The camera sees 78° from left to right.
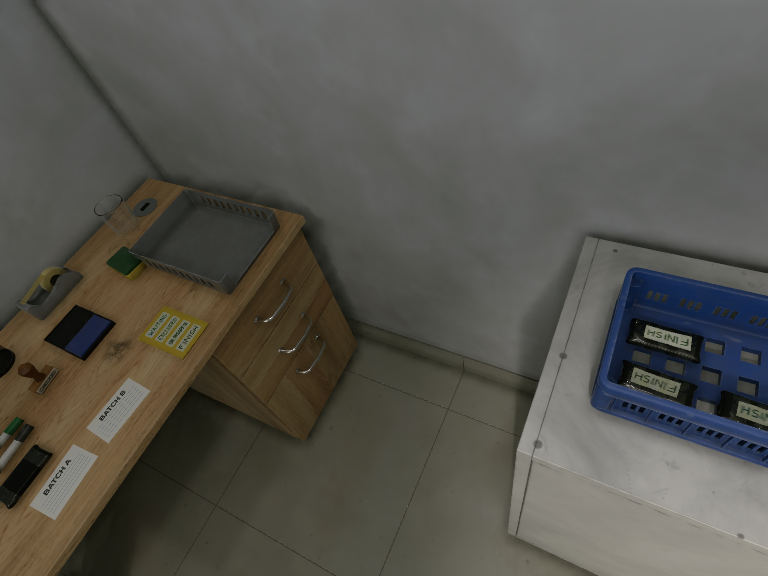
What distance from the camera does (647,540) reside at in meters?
0.809

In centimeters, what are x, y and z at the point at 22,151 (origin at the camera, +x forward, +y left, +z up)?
(118.8, 90.3, 34.1)

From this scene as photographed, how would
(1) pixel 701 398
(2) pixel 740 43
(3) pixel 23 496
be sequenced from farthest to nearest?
(3) pixel 23 496, (1) pixel 701 398, (2) pixel 740 43

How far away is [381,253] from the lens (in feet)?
4.425

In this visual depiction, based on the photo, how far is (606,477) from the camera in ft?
2.248

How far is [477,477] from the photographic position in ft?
4.977

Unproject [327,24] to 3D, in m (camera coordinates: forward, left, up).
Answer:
(0.820, 0.097, 0.454)

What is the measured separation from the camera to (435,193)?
1.045m

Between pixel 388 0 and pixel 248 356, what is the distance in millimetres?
887

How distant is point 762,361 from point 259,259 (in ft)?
3.381

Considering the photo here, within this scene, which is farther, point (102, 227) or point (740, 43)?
point (102, 227)

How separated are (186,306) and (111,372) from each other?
218 mm

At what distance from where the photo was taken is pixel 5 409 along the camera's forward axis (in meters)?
1.088

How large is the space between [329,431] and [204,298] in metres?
0.762

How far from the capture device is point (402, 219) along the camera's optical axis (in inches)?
46.28

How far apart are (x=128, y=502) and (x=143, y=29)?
1527 millimetres

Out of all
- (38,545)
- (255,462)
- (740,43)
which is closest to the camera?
(740,43)

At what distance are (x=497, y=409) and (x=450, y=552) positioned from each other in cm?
46.9

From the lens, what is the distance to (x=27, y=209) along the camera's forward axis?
1.232 meters

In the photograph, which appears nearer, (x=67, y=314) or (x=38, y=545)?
(x=38, y=545)

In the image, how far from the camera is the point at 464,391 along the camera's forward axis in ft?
5.540

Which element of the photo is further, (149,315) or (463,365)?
(463,365)

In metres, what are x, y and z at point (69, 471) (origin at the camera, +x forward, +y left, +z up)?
(0.966, 0.639, -0.373)
